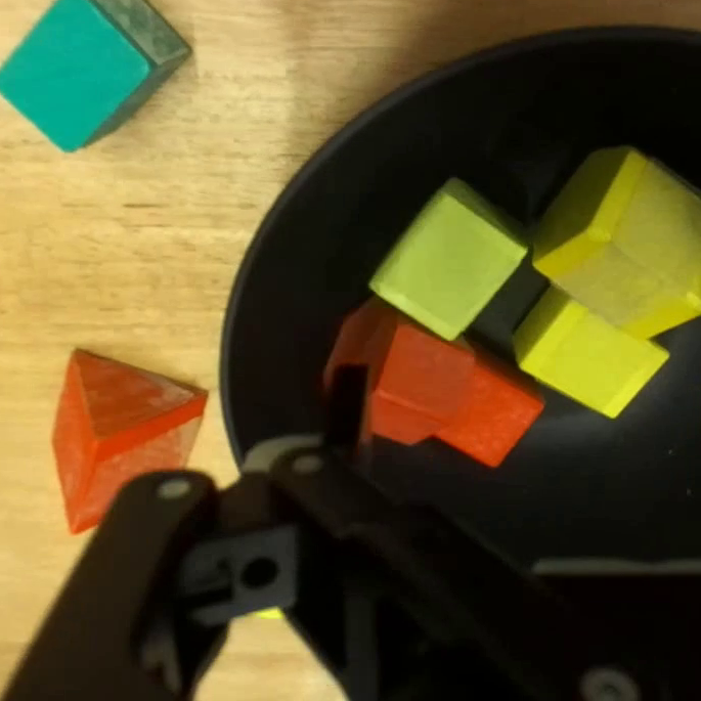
If the small bright yellow block near (588,360) is pushed straight away from the bright green cube near (74,67), which way does the small bright yellow block near (588,360) slide in the image, left or right?
right
Turned a quarter turn counterclockwise, would the bright green cube near (74,67) sit above the pale yellow-green cube near (448,262) in the picture?
no
A vertical line starts at the photo's centre and slides sideways. To reach a side edge without ever crossing the small bright yellow block near (588,360), which way should it slide, right or left?
left
Looking at this photo, which side of the chunkier yellow block near (648,243) holds the red block near (420,380), left or right?
left
Which is nearer the right edge of the frame, the pale yellow-green cube near (448,262) or the chunkier yellow block near (648,243)?
the chunkier yellow block
